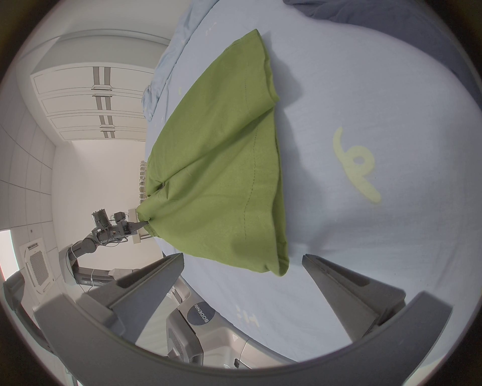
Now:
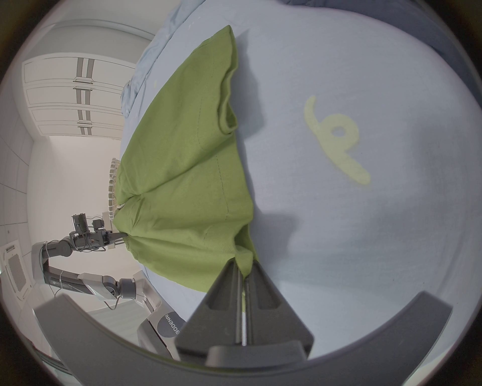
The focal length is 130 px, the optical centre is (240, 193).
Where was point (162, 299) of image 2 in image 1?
[191, 290]
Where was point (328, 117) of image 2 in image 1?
[352, 148]
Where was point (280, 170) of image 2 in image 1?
[313, 187]
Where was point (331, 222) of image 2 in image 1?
[349, 229]
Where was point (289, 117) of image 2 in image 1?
[321, 145]
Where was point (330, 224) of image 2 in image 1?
[348, 230]
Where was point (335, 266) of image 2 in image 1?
[351, 261]
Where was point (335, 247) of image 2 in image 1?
[351, 246]
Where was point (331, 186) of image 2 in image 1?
[351, 202]
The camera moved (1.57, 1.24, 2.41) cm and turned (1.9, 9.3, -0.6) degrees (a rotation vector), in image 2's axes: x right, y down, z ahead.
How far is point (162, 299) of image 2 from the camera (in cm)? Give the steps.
Match in image 1: (191, 290)
Lens distortion: too large to triangulate
Depth ≈ 26.8 cm
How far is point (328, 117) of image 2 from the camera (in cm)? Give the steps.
Match in image 1: (352, 148)
Lens distortion: too large to triangulate
Depth ≈ 5.3 cm
